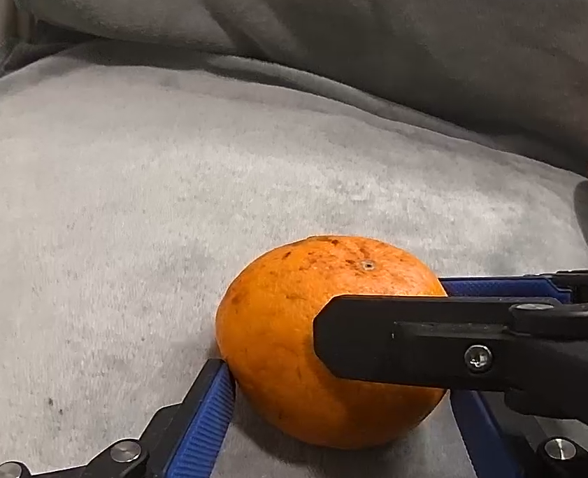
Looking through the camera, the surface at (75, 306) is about 0.141 m away.
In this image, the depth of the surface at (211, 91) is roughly 0.260 m.
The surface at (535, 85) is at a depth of 0.260 m.
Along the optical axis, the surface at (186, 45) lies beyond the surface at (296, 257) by 0.147 m.
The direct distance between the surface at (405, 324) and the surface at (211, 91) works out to 0.222 m.
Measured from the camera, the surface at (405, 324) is 0.082 m away.
